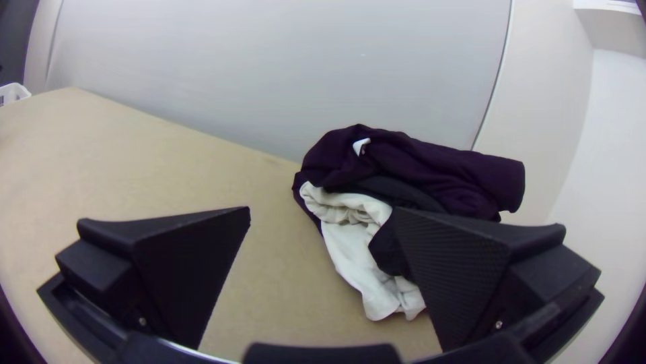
how much farther the surface at (x=180, y=75) is than the surface at (x=378, y=183)	257 mm
larger camera distance the surface at (x=442, y=14) or the surface at (x=142, y=147)	the surface at (x=442, y=14)
the surface at (x=233, y=310) depth	165 mm
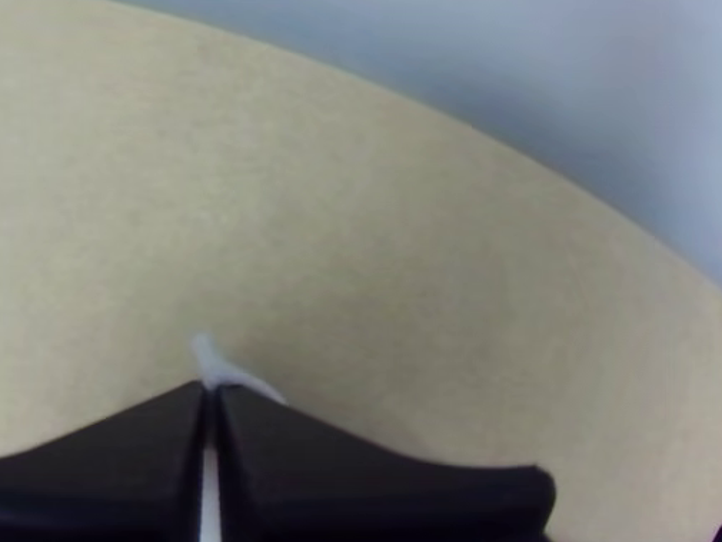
how much farther the surface at (x=546, y=258) is than the surface at (x=153, y=142)	43 mm
the surface at (x=243, y=50) depth	172 mm
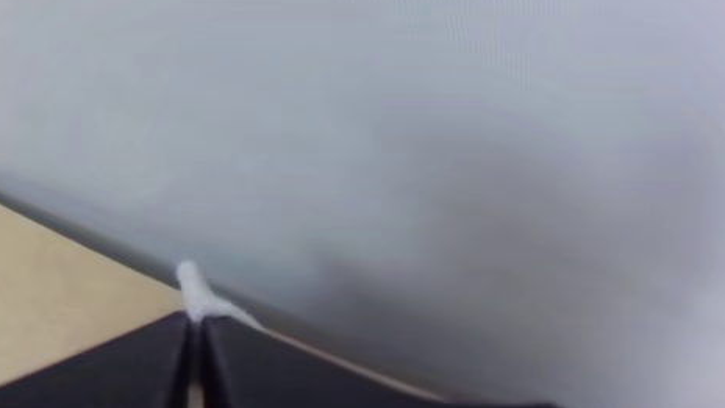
how much farther the surface at (x=510, y=94) is than the surface at (x=628, y=11)	27 mm
the surface at (x=33, y=135) depth	188 mm
